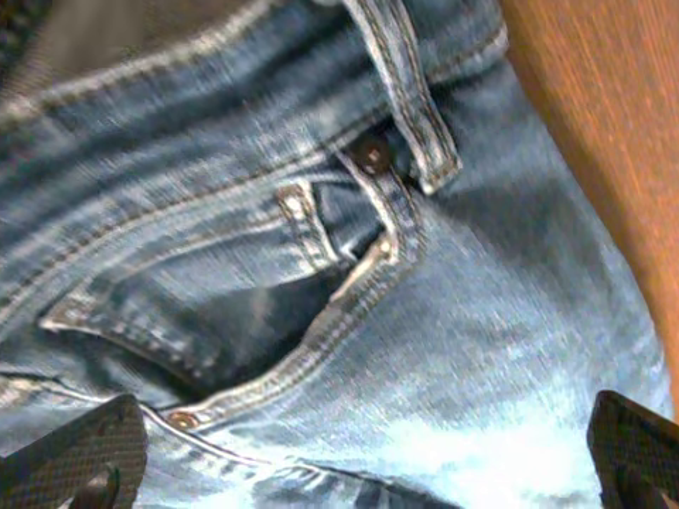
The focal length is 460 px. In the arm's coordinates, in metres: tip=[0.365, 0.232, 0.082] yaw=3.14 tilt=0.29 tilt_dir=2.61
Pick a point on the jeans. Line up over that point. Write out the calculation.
Jeans: pixel (263, 232)
Spot straight below the gripper: (322, 268)
Offset right in the image ≈ -0.016 m
Offset up in the image ≈ 0.015 m
Image right, in the arm's axes = (cos(yaw), sin(yaw)) = (cos(3.14), sin(3.14)) = (-1.000, 0.002)
Image up, in the arm's axes = (-sin(yaw), cos(yaw)) = (-0.002, -1.000)
Move = offset right * image right + offset up * image up = -0.016 * (-1.000, 0.002) + 0.015 * (-0.002, -1.000) = (0.016, -0.015) m
Goal = tip + move = (0.365, 0.232) + (0.016, -0.015) = (0.381, 0.217) m
Distance to move = sqrt(0.016^2 + (-0.015)^2) = 0.022 m
Lined up already (within 0.02 m)? 0.022 >= 0.02, so no
